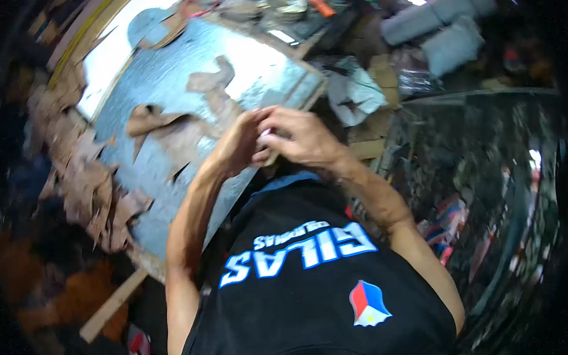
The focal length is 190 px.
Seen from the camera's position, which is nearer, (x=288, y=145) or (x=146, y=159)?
(x=288, y=145)

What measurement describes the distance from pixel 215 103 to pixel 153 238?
0.461m

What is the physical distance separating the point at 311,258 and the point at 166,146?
0.500 meters

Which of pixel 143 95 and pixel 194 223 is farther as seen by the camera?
pixel 143 95

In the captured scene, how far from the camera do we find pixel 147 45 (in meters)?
0.445

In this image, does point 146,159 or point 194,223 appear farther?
point 146,159

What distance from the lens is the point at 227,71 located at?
494mm

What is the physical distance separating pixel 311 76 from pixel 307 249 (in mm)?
458

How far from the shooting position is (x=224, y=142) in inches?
10.77

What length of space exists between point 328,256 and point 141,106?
1.905 feet

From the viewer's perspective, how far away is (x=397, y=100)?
134.7 centimetres

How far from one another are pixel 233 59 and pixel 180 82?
0.179m

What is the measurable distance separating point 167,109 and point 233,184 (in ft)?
1.027

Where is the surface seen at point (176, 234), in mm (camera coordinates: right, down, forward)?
(-189, 102, 295)

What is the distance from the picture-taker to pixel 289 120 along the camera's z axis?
28.0 cm

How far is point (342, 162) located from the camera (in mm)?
289

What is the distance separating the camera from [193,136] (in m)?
0.498

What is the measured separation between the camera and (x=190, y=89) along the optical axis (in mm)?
488

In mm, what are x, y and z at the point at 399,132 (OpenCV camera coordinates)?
(987, -380, 1414)

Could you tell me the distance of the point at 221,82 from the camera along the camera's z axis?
1.582ft

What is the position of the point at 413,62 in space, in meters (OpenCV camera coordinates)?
(1.332, -1.150, 1.382)
